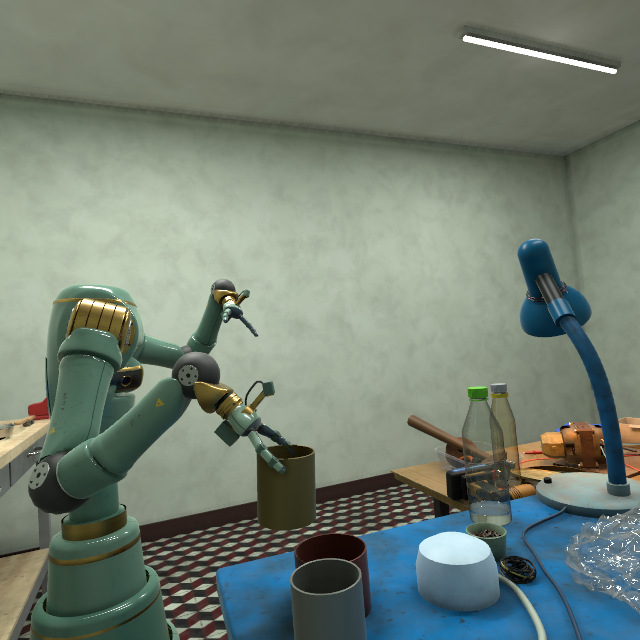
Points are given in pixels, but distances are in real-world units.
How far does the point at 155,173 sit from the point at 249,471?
6.677 ft

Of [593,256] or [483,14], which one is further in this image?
[593,256]

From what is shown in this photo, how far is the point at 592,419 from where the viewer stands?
4206 millimetres

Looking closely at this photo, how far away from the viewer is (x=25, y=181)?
265.4 centimetres

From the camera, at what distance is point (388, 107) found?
3.174m

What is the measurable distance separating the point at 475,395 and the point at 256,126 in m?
2.953

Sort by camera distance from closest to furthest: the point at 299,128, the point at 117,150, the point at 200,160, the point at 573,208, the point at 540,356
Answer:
the point at 117,150
the point at 200,160
the point at 299,128
the point at 540,356
the point at 573,208

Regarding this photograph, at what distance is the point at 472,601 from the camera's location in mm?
529

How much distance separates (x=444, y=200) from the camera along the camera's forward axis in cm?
378.1

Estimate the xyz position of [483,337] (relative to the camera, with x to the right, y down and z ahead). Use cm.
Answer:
(137.2, 14.7, 381.3)

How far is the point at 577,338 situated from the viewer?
82.4cm

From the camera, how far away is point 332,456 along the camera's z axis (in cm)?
322.1

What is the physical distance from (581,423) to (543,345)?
3.176m

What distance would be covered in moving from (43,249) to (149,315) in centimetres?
69.7

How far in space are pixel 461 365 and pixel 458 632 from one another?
11.042 ft

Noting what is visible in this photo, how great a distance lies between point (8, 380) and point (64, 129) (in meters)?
1.521

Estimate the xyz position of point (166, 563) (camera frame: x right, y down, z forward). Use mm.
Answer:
(-815, 1293, 2412)

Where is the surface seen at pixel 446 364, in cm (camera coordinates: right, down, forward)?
(101.7, 35.8, 365.0)

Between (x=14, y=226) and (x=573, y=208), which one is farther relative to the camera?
(x=573, y=208)

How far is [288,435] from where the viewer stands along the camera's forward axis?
10.217 feet

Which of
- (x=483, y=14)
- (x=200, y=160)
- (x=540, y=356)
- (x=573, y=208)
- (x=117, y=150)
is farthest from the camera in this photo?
(x=573, y=208)

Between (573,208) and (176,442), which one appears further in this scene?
(573,208)

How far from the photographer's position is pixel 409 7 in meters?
2.232
